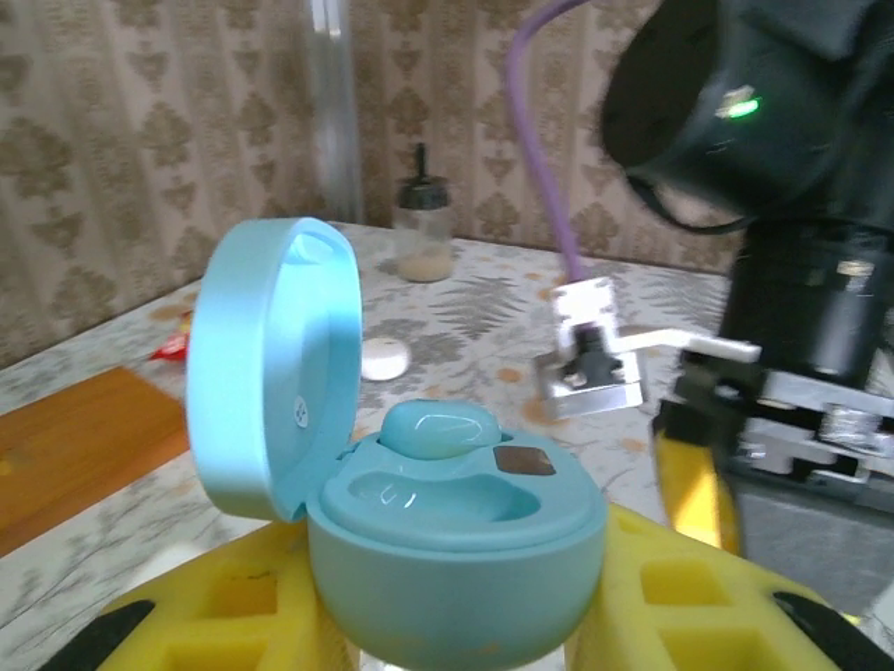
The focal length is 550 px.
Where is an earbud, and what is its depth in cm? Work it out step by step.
Pixel: (435, 428)
Opposite edges: (382, 429), (500, 429)
Size in pixels = 500 - 382 = 118 px
True size ≈ 2.0 cm
Depth = focal length * true size / size in pixels = 550 * 2.0 / 118 = 9.3 cm
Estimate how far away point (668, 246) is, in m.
0.710
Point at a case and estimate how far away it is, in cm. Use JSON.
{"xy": [470, 565], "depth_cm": 5.4}
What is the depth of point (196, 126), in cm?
62.1
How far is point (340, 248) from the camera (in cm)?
8.8
